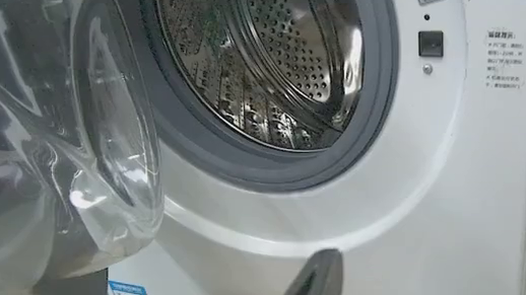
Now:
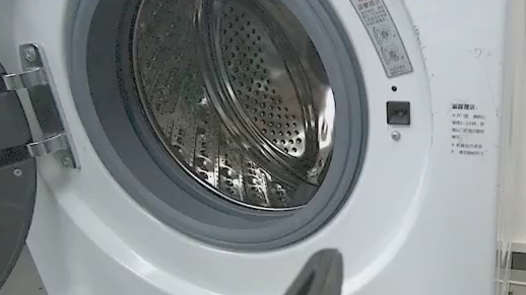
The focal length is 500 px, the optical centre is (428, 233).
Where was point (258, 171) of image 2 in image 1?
[283, 116]
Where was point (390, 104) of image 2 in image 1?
[422, 35]
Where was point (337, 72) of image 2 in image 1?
[367, 0]
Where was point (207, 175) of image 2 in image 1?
[233, 118]
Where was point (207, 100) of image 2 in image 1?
[231, 42]
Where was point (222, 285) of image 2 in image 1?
[251, 226]
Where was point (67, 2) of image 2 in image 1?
out of view
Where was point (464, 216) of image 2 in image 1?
[497, 154]
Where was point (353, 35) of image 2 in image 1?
out of view
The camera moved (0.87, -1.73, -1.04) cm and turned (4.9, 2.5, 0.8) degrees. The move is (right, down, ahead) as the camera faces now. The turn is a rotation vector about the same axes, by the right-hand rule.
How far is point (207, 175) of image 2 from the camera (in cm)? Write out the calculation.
Same point in image 1: (233, 118)
Lens distortion: small
Without the rotation = (233, 118) rotated by (-4.9, -2.5, -0.8) degrees = (209, 163)
Parallax in y = 163 - 175 = -12 px
Pixels from centre = 163 - 233 = -70 px
Depth = (focal length × move down - pixels from centre × move ahead) / parallax = (500 × (-1.73) - (-70) × (-1.04)) / (-12) = (-865 - 72.8) / (-12) = -937.8 / (-12) = 78.1 cm
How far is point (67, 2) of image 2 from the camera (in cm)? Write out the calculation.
Same point in image 1: out of view, so can't triangulate
Estimated depth ≈ 49.7 cm
